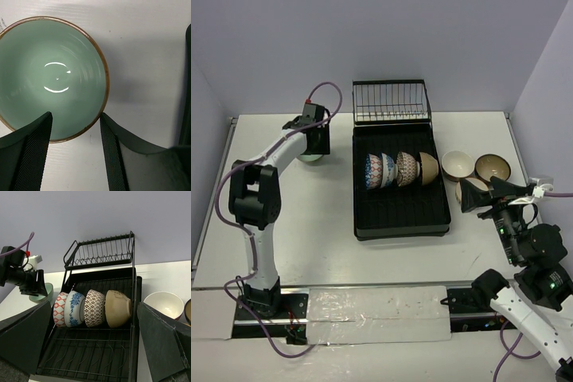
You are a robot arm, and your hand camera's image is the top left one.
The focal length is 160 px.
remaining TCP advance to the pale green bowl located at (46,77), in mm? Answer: 53 millimetres along the approach axis.
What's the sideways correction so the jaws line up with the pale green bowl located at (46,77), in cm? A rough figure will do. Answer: About 4 centimetres to the left, I think.
